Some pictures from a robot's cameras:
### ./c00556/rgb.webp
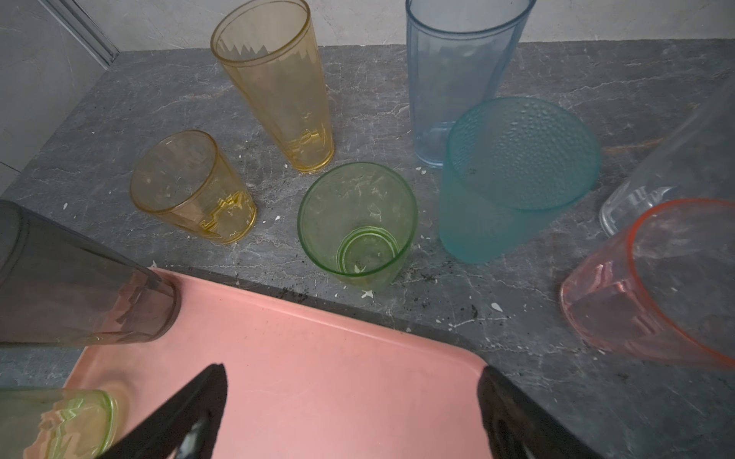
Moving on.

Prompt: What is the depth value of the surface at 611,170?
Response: 25.4 centimeters

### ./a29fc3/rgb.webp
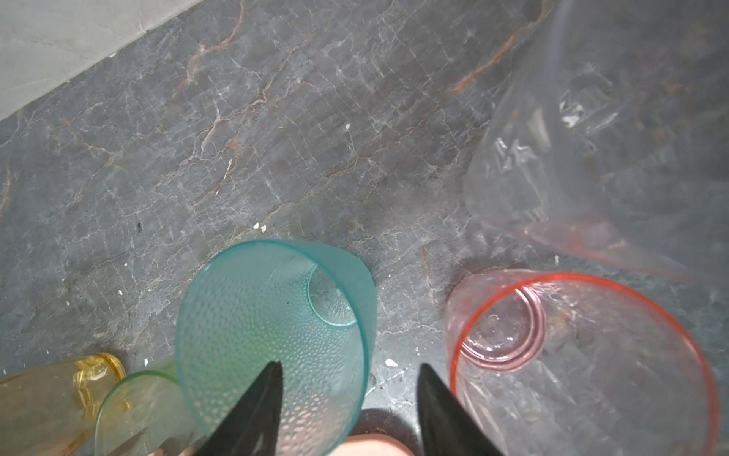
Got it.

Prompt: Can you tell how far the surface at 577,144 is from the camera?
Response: 17.2 centimeters

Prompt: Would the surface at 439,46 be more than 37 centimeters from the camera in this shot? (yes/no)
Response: no

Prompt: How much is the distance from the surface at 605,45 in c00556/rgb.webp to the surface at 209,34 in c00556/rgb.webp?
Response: 60.7 centimeters

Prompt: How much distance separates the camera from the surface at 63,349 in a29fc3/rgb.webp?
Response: 27.2 centimeters

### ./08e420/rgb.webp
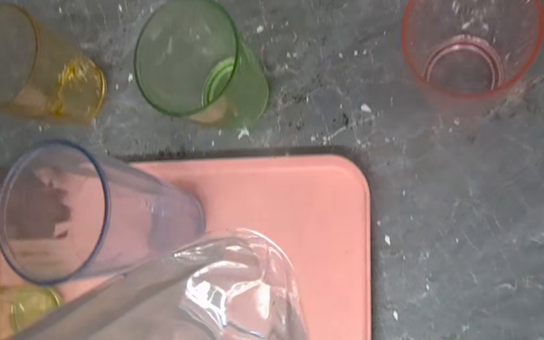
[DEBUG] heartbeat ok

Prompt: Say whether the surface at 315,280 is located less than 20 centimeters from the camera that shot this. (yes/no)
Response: no

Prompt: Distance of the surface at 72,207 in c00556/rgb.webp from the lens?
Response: 36.6 centimeters

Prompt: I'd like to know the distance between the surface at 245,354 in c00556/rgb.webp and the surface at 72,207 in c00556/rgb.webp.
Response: 35.2 centimeters

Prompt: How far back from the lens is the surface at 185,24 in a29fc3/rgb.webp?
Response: 24.5 centimeters

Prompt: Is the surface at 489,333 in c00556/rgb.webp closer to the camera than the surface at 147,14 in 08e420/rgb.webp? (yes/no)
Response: yes

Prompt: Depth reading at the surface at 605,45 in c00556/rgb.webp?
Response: 31.7 centimeters

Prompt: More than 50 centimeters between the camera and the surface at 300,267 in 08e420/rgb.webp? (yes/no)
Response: no

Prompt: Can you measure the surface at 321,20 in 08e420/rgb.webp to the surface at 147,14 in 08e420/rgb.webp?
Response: 17.7 centimeters

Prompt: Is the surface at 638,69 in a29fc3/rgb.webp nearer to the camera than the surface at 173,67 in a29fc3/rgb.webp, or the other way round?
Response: the surface at 638,69 in a29fc3/rgb.webp

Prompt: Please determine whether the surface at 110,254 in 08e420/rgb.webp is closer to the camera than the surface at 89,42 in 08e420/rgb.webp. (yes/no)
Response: yes

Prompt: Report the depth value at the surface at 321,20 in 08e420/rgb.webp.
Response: 40.3 centimeters

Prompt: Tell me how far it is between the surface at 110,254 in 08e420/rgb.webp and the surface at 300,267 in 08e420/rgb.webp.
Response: 15.1 centimeters

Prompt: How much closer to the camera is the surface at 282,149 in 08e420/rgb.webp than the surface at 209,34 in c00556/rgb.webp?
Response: 7.6 centimeters

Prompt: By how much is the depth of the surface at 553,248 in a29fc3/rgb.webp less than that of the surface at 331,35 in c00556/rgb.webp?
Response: 24.9 centimeters

